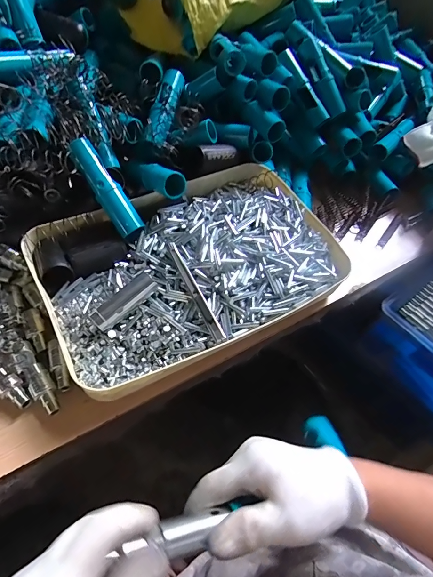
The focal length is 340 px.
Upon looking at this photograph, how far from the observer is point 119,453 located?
0.79 meters

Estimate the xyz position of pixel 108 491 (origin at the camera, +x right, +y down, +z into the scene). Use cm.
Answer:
(-24.5, 45.7, 77.0)

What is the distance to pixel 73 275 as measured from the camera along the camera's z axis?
0.37 m

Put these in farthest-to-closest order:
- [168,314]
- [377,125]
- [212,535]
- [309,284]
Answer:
[377,125], [309,284], [168,314], [212,535]

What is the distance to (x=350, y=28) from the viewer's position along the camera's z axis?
602 mm

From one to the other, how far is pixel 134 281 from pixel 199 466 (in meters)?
0.59

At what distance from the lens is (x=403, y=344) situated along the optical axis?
1.635 feet

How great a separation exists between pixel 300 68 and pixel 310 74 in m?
0.03

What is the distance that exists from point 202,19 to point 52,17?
0.21 meters

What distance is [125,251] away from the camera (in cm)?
38.6

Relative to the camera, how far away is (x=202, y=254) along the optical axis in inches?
14.66

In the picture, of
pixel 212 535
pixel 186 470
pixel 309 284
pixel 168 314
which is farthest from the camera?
pixel 186 470

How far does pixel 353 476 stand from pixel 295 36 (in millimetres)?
597

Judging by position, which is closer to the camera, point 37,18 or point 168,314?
point 168,314

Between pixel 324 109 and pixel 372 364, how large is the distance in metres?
0.42

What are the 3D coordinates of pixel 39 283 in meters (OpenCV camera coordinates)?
(-0.182, -0.005, 0.350)

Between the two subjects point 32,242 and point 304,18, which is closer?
point 32,242

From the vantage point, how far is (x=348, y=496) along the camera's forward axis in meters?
0.25

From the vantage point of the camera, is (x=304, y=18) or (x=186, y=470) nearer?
(x=304, y=18)

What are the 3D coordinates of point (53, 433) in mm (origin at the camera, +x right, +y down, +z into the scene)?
(-147, 131, 308)

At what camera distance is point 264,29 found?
558 mm

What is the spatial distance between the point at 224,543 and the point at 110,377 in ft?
0.51

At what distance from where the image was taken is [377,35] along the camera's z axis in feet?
1.89
